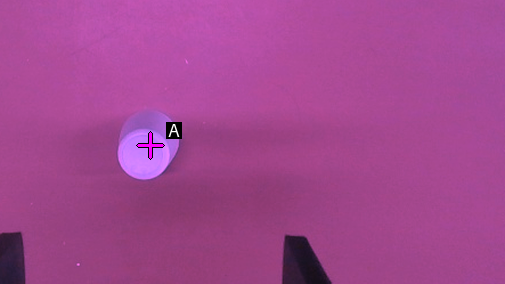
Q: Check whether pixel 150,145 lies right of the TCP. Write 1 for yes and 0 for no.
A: 0
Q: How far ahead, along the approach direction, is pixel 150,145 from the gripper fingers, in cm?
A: 30.5 centimeters
